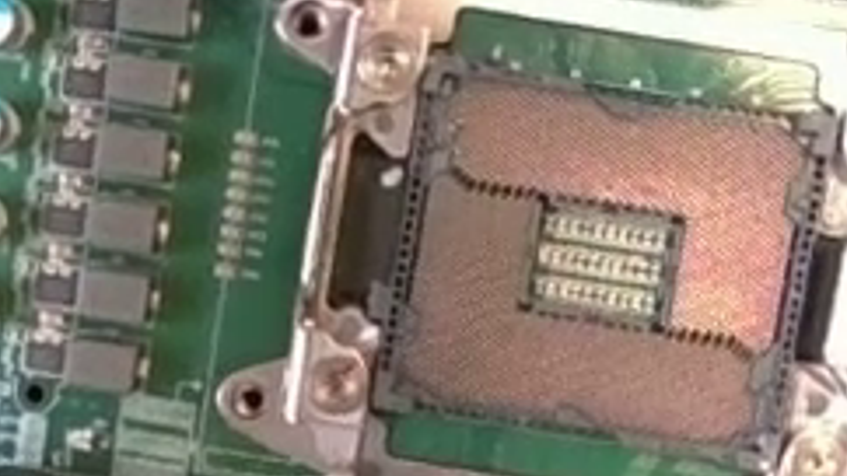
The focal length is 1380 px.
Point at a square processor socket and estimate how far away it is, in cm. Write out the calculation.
Pixel: (603, 253)
Edge pixels: (403, 236), (801, 290)
Apparent size = √((801 - 403)² + (290 - 236)²) = 402 px
Real size ≈ 5.8 cm
Depth = focal length · real size / apparent size = 1380 · 5.8 / 402 = 19.9 cm
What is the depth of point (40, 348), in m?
0.207
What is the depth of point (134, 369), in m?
0.202
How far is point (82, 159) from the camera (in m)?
0.204
